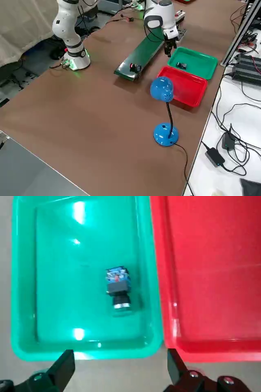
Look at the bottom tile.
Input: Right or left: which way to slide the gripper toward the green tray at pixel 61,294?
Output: left
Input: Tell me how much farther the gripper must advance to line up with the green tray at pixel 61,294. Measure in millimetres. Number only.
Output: 148
